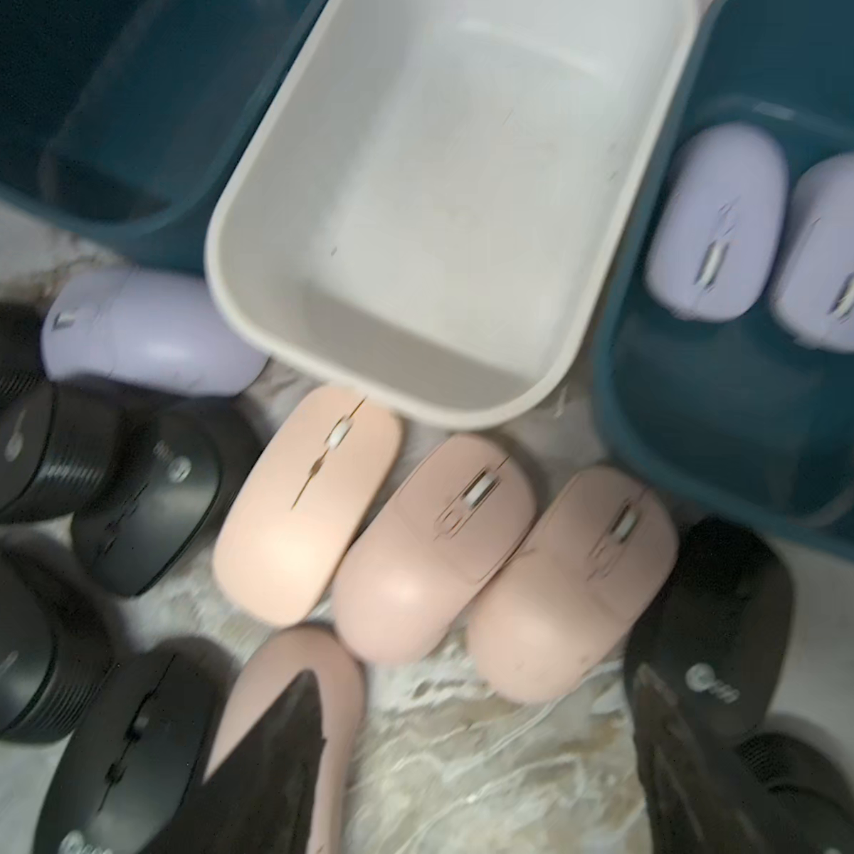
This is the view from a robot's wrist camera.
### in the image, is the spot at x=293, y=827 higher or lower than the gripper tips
lower

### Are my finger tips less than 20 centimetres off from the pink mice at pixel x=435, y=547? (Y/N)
Y

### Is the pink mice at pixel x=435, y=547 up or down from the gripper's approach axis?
down

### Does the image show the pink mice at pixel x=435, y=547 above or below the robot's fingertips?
above

